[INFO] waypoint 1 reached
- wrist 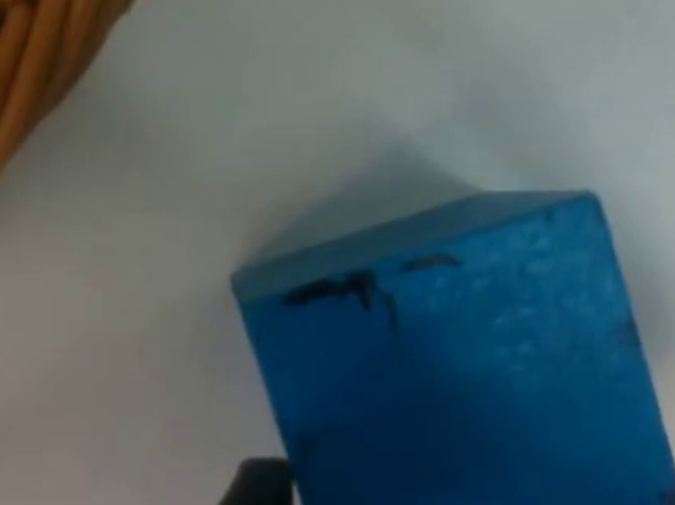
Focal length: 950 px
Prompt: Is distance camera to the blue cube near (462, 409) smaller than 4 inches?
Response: No

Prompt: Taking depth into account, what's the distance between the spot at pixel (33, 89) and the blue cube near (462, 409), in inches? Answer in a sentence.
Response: The segment joining the spot at pixel (33, 89) and the blue cube near (462, 409) has a length of 3 inches.

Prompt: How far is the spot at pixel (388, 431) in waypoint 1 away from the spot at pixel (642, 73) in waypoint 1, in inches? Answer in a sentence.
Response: The segment joining the spot at pixel (388, 431) in waypoint 1 and the spot at pixel (642, 73) in waypoint 1 has a length of 4 inches.

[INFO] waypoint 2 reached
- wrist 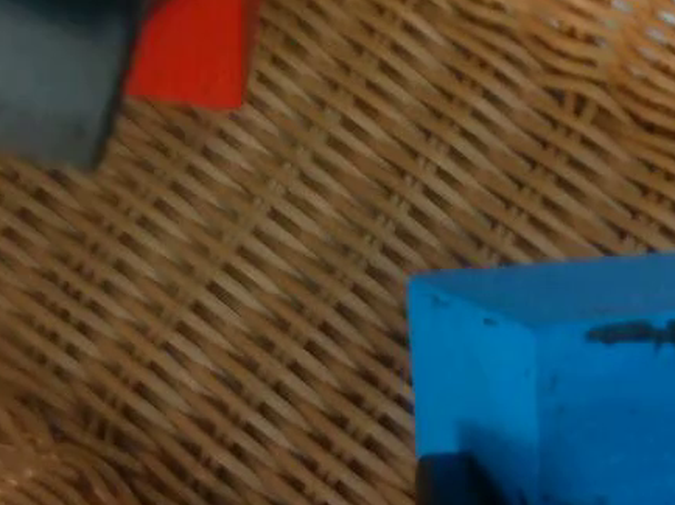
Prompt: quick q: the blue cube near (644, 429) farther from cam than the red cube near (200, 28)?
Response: No

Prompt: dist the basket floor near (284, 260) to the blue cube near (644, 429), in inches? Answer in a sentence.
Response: The straight-line distance between the basket floor near (284, 260) and the blue cube near (644, 429) is 5 inches.

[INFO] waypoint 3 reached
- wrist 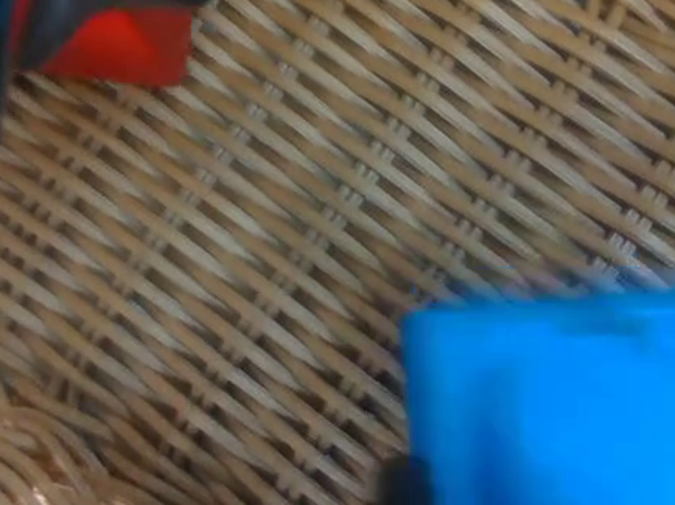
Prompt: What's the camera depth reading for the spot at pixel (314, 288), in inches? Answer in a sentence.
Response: Looking through the camera, the spot at pixel (314, 288) is about 7 inches away.

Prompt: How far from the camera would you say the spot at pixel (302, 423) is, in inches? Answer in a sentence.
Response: The photo places the spot at pixel (302, 423) at a depth of 7 inches.

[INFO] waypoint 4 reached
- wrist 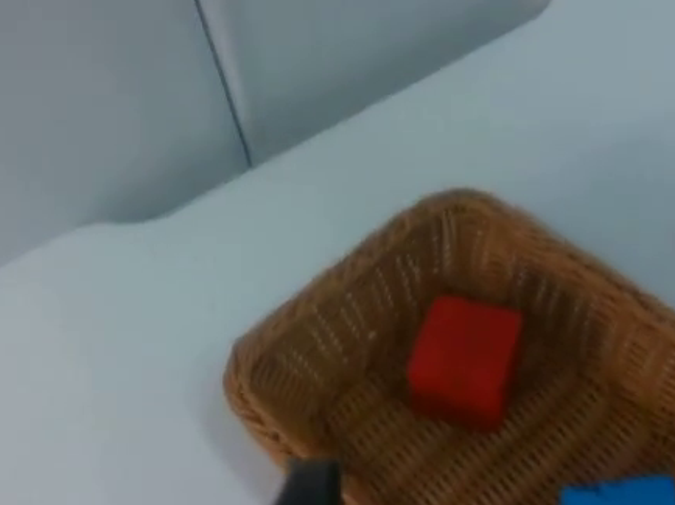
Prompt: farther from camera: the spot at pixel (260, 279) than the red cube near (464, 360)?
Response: Yes

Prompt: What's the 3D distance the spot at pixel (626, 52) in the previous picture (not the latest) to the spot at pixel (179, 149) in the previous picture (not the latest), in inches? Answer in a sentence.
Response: The direct distance between the spot at pixel (626, 52) in the previous picture (not the latest) and the spot at pixel (179, 149) in the previous picture (not the latest) works out to 4 inches.

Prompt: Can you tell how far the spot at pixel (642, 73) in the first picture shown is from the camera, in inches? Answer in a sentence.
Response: The distance from the camera to the spot at pixel (642, 73) in the first picture shown comes out to 7 inches.

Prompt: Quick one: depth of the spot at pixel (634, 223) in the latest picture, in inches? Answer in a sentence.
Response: The distance between the lens and the spot at pixel (634, 223) in the latest picture is 24 inches.

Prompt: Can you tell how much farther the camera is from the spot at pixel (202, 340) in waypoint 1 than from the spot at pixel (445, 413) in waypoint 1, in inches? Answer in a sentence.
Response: How much farther the spot at pixel (202, 340) in waypoint 1 is than the spot at pixel (445, 413) in waypoint 1 from the camera: 2 inches.

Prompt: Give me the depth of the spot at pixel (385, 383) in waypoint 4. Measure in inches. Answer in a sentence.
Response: The spot at pixel (385, 383) in waypoint 4 appears at a camera distance of 21 inches.

